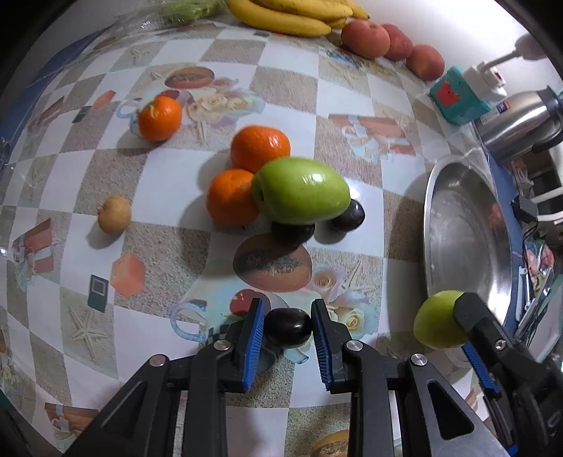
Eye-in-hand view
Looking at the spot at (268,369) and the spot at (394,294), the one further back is the spot at (394,294).
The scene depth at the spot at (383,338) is 153 mm.
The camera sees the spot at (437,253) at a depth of 179 mm.
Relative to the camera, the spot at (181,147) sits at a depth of 141 mm.
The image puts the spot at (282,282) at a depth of 143 mm.
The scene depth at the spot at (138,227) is 127 mm.
